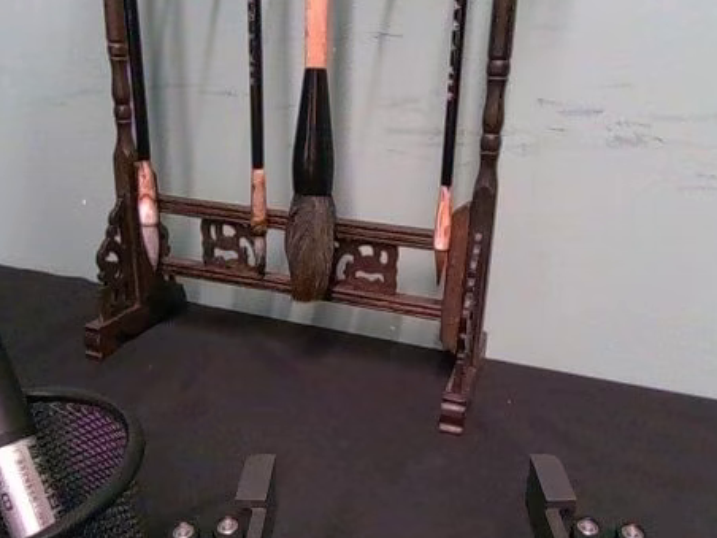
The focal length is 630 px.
Operator: how far away is point (605, 159) from the camera in this shot
Options: 14.9 inches | 10.0 inches
Robot: 14.9 inches
Operator: Does the camera see point (42, 72) from a shorter distance than point (405, 107)?
Options: Yes | No
Robot: No
Operator: What's the depth of point (116, 37) in this frame?
Options: 9.6 inches | 15.9 inches | 5.8 inches | 3.5 inches
Robot: 15.9 inches
Operator: Could you estimate how much farther point (16, 96) is from the camera than point (275, 81)?
Options: 3.6 inches | 1.8 inches
Robot: 3.6 inches
Operator: Quick one: depth of point (162, 107)?
Options: 32.5 inches | 11.3 inches | 19.1 inches | 55.2 inches
Robot: 19.1 inches
Operator: What is the direct line distance between point (605, 159) and point (275, 81)?
Options: 16.1 inches | 28.8 inches | 51.4 inches | 9.0 inches
Robot: 9.0 inches
